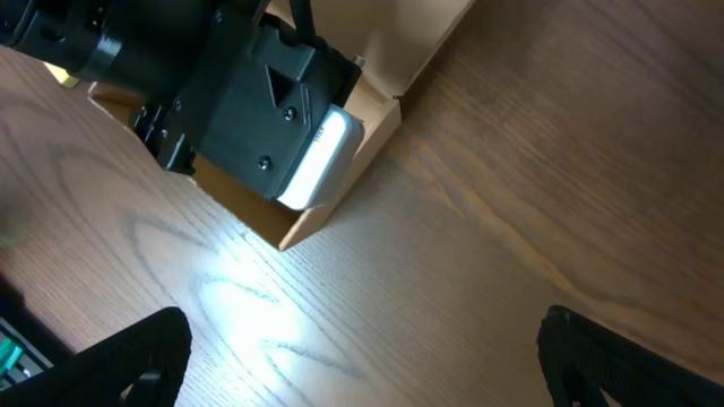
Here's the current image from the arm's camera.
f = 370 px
1. How should the TCP move, along its own three axes, to reach the box @ (393, 32) (cm)? Answer in JSON. Positive means right and down and forward.
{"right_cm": 2.1, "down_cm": -7.3, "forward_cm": 18.7}
